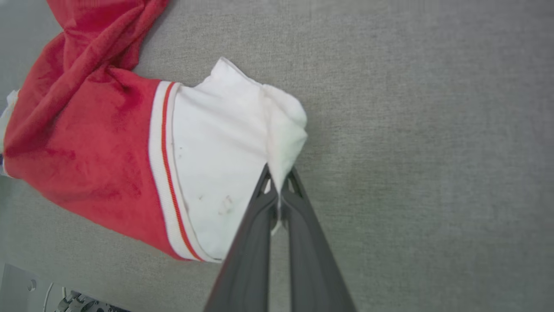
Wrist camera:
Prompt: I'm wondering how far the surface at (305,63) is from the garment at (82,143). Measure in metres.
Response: 0.190 meters

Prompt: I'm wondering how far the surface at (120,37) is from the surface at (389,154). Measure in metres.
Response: 0.251 meters

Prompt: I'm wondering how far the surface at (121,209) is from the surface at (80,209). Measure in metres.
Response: 0.043 meters

